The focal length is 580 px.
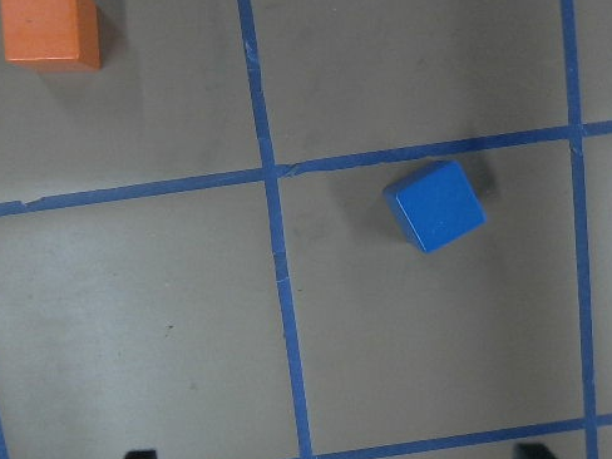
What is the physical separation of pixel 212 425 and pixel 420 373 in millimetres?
175

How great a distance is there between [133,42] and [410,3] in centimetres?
20.7

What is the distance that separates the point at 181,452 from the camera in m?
0.47

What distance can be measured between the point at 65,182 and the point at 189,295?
0.13m

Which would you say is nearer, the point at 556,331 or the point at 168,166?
the point at 168,166

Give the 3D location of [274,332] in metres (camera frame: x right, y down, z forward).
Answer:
(-0.026, 0.083, 0.463)

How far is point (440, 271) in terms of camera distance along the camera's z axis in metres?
0.47

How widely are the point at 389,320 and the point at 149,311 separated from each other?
0.19 m

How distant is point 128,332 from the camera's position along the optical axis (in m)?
0.46

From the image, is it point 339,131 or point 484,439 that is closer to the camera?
point 339,131

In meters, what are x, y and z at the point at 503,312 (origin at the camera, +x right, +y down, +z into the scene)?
(0.158, 0.067, 0.472)

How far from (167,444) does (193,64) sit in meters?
0.30

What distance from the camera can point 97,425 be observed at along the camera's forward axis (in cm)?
46.3

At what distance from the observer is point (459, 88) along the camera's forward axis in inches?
17.68

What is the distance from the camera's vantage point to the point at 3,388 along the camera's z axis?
0.46 m

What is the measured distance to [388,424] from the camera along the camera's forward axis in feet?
1.56

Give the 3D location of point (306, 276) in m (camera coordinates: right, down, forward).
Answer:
(0.000, 0.037, 0.459)

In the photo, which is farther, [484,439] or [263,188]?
[484,439]

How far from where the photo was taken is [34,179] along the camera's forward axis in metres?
0.44

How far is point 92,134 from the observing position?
43.7cm

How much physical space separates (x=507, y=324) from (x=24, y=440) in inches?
15.83
